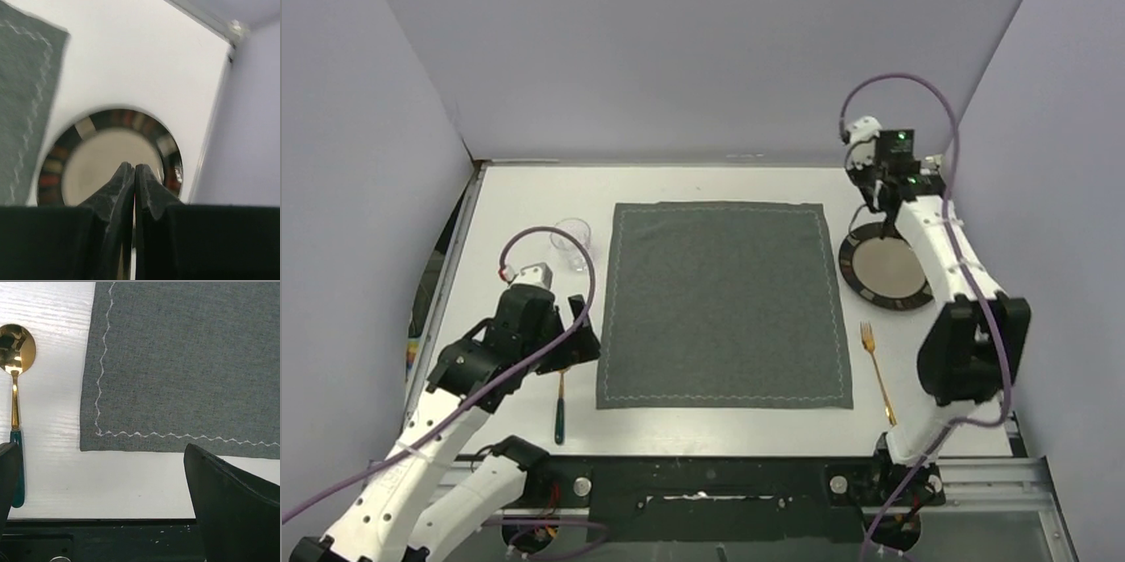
The black base rail at column 92, row 550 sits on which side of the fingers, left or right? Answer: For the black base rail at column 92, row 550, it's left.
how far ahead along the gripper direction is the black base rail at column 92, row 550 Answer: About 0.2 inches along the axis.
